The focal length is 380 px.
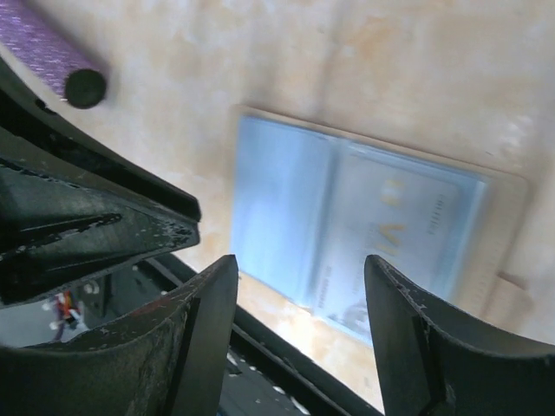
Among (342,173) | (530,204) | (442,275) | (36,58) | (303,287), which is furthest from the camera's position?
(36,58)

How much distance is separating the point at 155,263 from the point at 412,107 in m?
0.249

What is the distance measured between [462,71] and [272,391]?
0.718 feet

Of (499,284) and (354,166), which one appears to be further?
(354,166)

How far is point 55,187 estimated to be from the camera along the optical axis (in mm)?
150

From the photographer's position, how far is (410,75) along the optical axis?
15.9 cm

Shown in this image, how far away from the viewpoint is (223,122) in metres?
0.239

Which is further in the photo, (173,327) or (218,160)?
(218,160)

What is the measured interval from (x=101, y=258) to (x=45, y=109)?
0.068m

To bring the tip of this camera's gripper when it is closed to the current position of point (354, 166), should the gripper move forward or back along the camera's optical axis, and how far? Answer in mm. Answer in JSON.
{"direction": "forward", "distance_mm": 29}

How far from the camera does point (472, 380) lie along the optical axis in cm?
5.1

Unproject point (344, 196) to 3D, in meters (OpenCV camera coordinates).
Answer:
(0.033, -0.006, 0.182)

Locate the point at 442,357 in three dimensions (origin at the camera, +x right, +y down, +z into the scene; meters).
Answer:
(0.029, 0.026, 0.063)

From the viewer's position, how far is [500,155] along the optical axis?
14.0 cm

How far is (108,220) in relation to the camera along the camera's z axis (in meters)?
0.162

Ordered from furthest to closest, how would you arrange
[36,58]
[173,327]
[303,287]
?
1. [36,58]
2. [303,287]
3. [173,327]

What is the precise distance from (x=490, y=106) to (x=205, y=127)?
0.561ft

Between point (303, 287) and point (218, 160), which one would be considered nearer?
point (303, 287)

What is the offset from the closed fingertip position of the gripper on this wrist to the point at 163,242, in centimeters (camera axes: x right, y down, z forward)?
(-6.0, -0.6, 2.4)

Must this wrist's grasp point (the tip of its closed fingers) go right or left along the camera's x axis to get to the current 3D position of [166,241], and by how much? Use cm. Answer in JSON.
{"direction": "left", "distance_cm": 5.9}

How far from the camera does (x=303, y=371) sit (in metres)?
0.237

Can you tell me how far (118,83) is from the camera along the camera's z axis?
1.020ft

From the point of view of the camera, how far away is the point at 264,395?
25.4cm

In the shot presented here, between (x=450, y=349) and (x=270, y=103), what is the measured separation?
176 mm

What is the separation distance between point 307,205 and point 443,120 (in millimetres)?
80

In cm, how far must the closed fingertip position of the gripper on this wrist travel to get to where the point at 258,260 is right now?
8.5

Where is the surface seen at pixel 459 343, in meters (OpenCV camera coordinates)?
(0.032, 0.024, 0.062)
